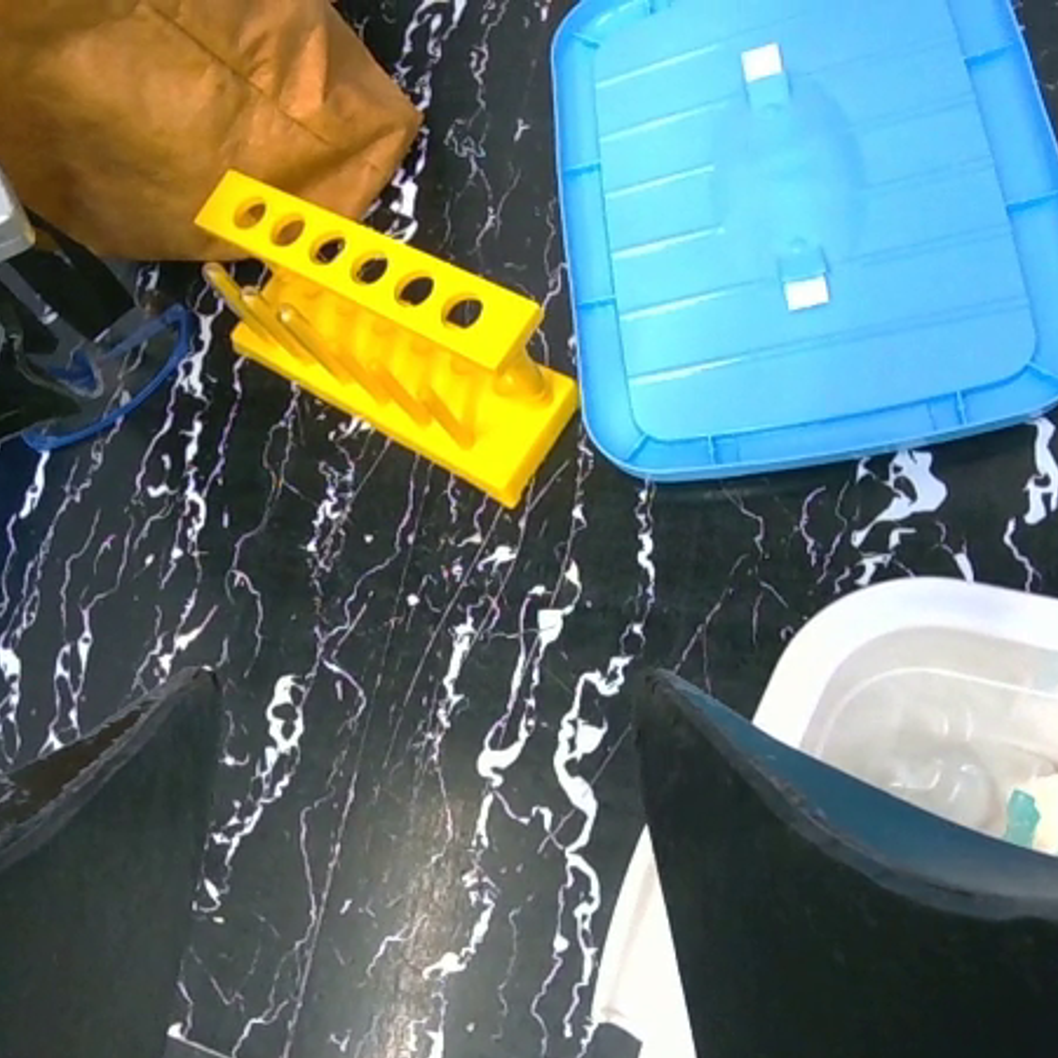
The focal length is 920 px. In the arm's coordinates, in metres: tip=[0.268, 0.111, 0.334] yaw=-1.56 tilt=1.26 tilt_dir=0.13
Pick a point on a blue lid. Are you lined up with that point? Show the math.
Blue lid: at (831, 259)
Going straight down, the gripper lands at: (691, 840)
Gap right in the image ≈ 0.105 m
Gap up in the image ≈ 0.285 m
Image right, in the arm's axes = (cos(yaw), sin(yaw)) = (cos(-1.56), sin(-1.56)) = (0.011, -1.000)
Image up, in the arm's axes = (-sin(yaw), cos(yaw)) = (1.000, 0.011)
Move = gap right × image right + gap up × image up = 0.105 × (0.011, -1.000) + 0.285 × (1.000, 0.011) = (0.286, -0.102) m
New position = tip + move = (0.268, 0.111) + (0.286, -0.102) = (0.554, 0.009) m
Length of the move = √(0.286² + (-0.102)²) = 0.304 m
Lined up (within 0.02 m)? 0.304 ≥ 0.02, so no
